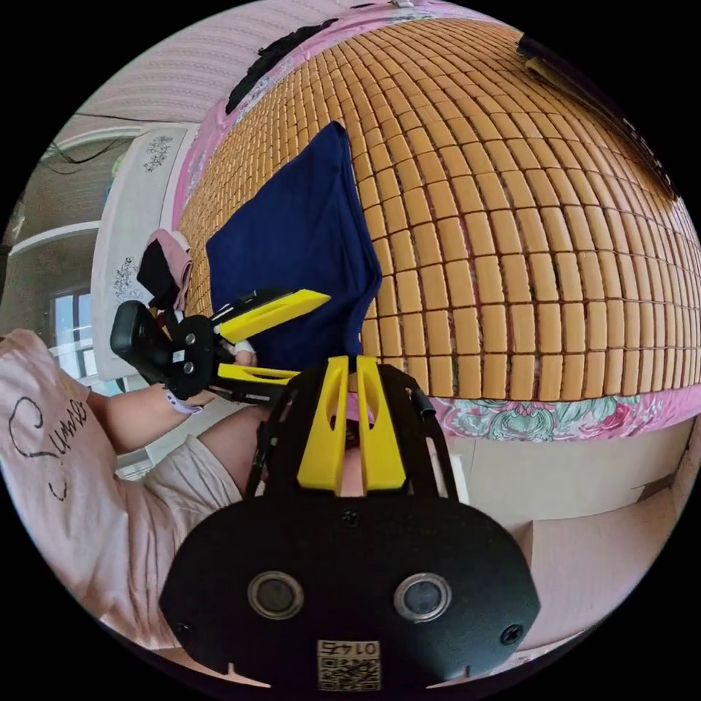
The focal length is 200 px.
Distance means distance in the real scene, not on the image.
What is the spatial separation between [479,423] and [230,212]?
2.079ft

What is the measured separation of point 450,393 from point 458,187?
0.197 metres

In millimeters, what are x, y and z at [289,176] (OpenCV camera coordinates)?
(-92, -270, 228)

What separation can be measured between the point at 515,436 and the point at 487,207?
222 millimetres

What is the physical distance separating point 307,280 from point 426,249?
0.145m

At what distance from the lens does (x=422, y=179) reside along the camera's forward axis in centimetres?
15.1

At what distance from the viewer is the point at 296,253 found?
245mm

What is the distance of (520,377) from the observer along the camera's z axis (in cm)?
14.2

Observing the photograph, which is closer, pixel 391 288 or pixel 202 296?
pixel 391 288

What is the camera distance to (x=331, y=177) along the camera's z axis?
194 millimetres

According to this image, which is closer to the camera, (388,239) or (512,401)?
(512,401)

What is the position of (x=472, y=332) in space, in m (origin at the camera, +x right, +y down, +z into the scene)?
(0.106, -0.021, 0.161)

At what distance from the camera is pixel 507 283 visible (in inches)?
5.35

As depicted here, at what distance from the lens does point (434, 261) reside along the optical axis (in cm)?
16.7

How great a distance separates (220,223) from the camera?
0.410 metres

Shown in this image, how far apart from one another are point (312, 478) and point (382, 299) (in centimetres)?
18.3

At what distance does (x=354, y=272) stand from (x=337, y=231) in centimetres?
5.8

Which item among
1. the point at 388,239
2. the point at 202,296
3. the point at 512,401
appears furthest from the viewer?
the point at 202,296

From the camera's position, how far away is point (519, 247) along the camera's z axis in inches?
4.79

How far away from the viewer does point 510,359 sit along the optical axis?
146mm

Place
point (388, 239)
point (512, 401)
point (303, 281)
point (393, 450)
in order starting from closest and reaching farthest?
point (393, 450) < point (512, 401) < point (388, 239) < point (303, 281)

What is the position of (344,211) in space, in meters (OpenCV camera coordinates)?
(-0.008, -0.160, 0.193)
